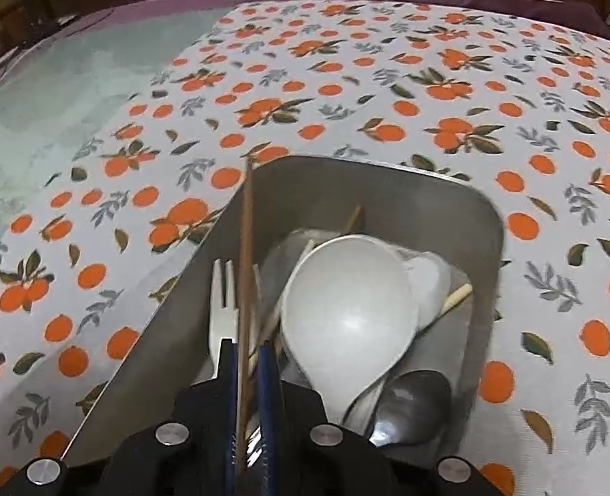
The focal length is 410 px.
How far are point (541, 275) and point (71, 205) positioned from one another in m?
0.338

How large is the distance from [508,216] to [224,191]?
0.188 m

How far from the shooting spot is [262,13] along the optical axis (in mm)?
535

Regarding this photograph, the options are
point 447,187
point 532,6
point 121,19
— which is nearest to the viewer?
point 447,187

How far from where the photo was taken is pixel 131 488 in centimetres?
5.8

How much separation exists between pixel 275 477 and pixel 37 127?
530mm

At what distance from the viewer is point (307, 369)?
0.526 ft

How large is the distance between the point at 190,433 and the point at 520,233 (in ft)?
0.716

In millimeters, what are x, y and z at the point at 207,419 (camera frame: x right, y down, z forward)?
(-21, 38, 83)

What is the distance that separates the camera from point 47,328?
217 mm

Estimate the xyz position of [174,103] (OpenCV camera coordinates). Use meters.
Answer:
(-0.127, -0.145, 0.378)

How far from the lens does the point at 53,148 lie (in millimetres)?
377

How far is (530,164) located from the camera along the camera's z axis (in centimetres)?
26.1

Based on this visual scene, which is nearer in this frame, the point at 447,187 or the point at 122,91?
the point at 447,187

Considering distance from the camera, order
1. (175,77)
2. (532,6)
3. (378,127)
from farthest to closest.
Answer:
(532,6) > (175,77) > (378,127)

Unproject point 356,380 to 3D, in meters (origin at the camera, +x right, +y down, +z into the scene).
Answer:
(0.021, 0.052, 0.156)

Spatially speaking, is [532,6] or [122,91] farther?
[532,6]

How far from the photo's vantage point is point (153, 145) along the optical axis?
13.06 inches

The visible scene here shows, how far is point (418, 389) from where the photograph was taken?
6.67 inches

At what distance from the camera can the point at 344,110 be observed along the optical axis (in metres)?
0.325

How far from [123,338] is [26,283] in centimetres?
10.7

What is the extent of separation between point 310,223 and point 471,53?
30.2 cm

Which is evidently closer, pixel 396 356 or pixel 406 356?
pixel 396 356
